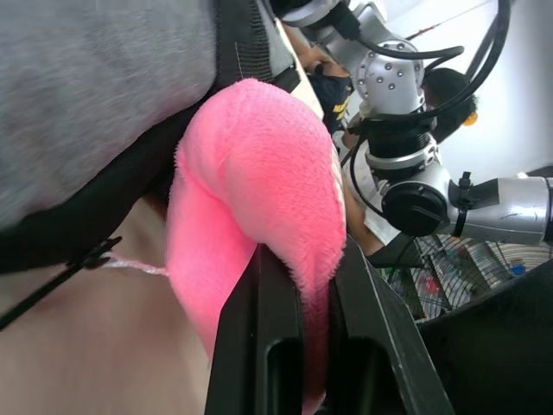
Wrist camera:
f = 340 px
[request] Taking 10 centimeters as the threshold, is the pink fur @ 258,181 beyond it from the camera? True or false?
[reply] False
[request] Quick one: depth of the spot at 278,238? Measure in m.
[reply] I'd say 0.067 meters.
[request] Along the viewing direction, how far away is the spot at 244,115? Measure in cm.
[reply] I'd say 7.8 centimeters.
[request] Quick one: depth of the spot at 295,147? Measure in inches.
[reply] It's about 2.8 inches away.
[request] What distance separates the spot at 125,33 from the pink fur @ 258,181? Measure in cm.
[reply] roughly 5.0 centimeters
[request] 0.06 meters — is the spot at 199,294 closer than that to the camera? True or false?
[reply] False
